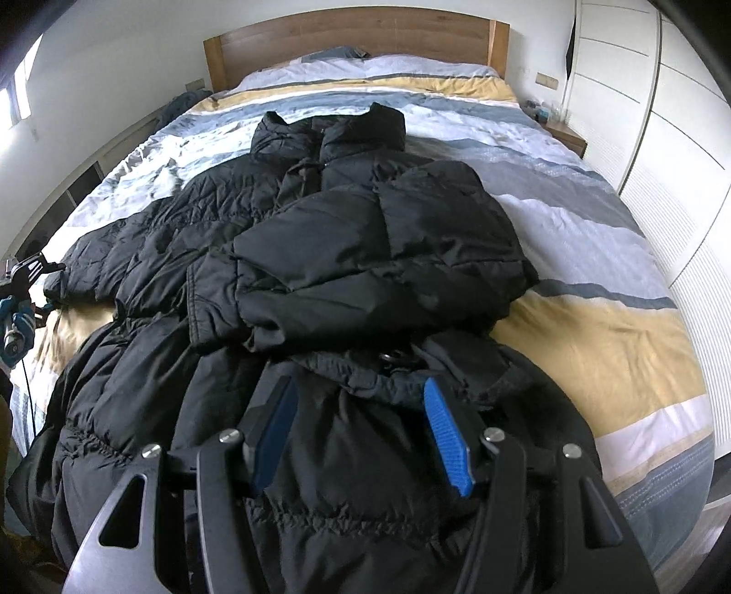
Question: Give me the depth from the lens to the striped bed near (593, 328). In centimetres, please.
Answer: About 25.1 cm.

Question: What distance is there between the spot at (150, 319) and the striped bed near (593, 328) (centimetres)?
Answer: About 50.2 cm.

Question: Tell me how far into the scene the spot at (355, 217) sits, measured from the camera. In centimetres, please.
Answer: About 23.4 cm.

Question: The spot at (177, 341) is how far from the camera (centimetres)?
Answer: About 20.0 cm.

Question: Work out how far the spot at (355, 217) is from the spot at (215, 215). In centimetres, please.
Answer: About 25.5 cm.

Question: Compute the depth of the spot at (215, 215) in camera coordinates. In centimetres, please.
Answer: About 36.3 cm.

